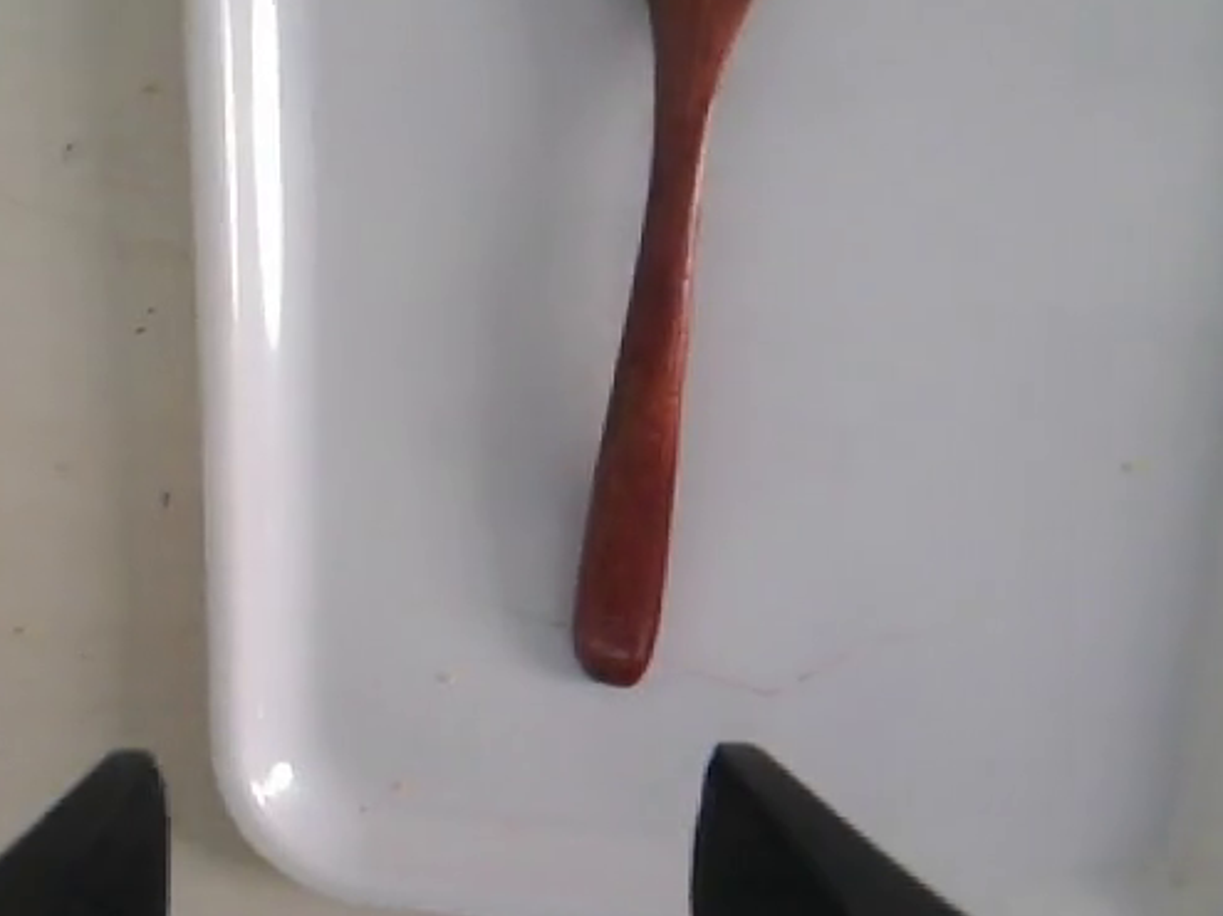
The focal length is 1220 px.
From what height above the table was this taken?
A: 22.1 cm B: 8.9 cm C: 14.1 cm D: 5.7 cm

A

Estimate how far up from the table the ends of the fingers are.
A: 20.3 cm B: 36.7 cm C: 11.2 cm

C

